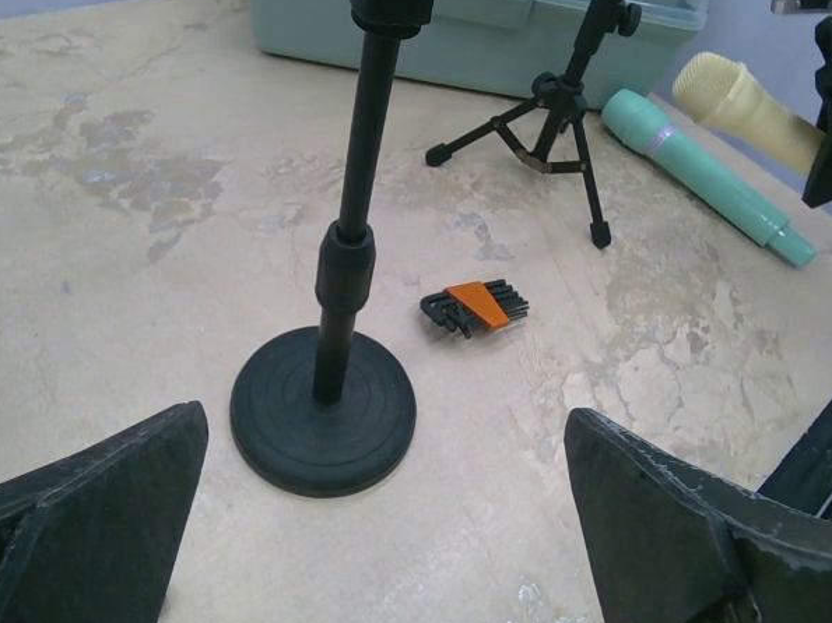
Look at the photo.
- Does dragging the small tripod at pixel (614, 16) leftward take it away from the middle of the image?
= no
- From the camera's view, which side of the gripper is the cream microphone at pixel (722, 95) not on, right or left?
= left
